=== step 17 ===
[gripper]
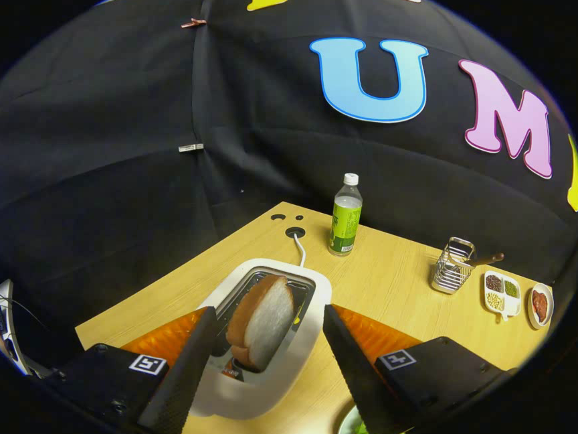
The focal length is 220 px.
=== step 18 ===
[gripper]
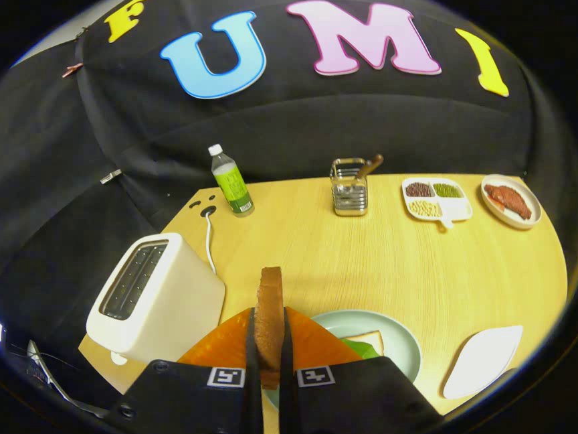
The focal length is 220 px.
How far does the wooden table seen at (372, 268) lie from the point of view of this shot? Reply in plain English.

The camera sees the wooden table seen at (372, 268) at a depth of 13.8 inches.

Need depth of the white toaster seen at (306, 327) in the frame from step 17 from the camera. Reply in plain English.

From the lens, the white toaster seen at (306, 327) in the frame from step 17 is about 6.7 inches away.

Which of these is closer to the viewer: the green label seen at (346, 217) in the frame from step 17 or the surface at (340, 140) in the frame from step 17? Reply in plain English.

Between the green label seen at (346, 217) in the frame from step 17 and the surface at (340, 140) in the frame from step 17, the one more in the foreground is the green label seen at (346, 217) in the frame from step 17.

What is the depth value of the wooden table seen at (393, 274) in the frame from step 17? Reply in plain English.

The distance between the camera and the wooden table seen at (393, 274) in the frame from step 17 comes out to 17.6 inches.

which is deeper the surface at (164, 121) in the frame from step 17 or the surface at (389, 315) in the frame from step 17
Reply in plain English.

From the camera's viewpoint, the farther of the surface at (164, 121) in the frame from step 17 and the surface at (389, 315) in the frame from step 17 is the surface at (164, 121) in the frame from step 17.

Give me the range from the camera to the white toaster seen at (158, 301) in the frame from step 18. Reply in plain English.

Looking through the camera, the white toaster seen at (158, 301) in the frame from step 18 is about 7.6 inches away.

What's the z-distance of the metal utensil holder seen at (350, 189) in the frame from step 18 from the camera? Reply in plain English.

The distance between the camera and the metal utensil holder seen at (350, 189) in the frame from step 18 comes out to 17.5 inches.

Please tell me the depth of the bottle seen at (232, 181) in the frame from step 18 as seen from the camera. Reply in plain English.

The bottle seen at (232, 181) in the frame from step 18 lies at roughly 20.0 inches from the camera.

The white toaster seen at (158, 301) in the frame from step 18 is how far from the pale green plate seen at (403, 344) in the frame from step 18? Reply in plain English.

The actual distance between the pale green plate seen at (403, 344) in the frame from step 18 and the white toaster seen at (158, 301) in the frame from step 18 is close to 12.1 inches.

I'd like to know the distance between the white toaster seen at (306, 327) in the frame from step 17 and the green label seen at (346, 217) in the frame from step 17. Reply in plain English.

Measured in 3D, the distance from the white toaster seen at (306, 327) in the frame from step 17 to the green label seen at (346, 217) in the frame from step 17 is 12.9 inches.

